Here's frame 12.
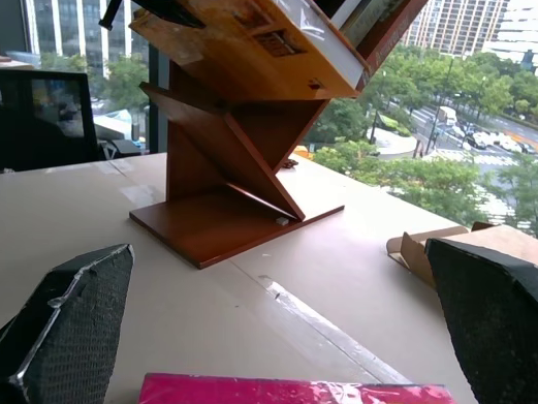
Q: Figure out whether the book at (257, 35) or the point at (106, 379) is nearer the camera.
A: the point at (106, 379)
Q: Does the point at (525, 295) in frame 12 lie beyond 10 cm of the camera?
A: no
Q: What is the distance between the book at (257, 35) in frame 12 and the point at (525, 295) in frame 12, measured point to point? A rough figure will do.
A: ~35 cm
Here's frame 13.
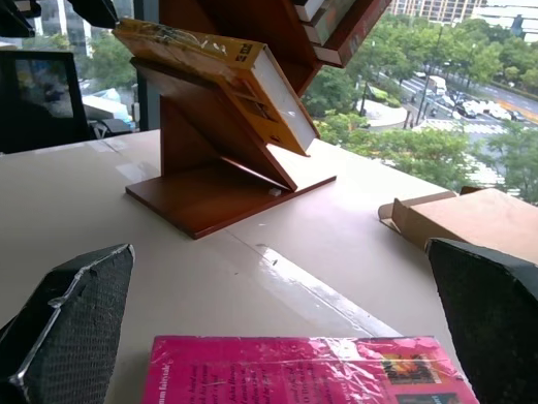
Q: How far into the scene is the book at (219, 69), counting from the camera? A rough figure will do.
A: ~39 cm
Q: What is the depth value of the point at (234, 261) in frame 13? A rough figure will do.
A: ~43 cm
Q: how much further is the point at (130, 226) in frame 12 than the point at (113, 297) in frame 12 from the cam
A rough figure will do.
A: ~43 cm
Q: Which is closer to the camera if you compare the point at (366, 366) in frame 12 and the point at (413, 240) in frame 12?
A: the point at (366, 366) in frame 12
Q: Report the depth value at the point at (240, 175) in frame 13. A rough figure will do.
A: ~63 cm
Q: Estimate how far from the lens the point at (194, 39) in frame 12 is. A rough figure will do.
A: ~43 cm
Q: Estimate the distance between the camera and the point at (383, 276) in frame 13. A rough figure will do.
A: ~42 cm
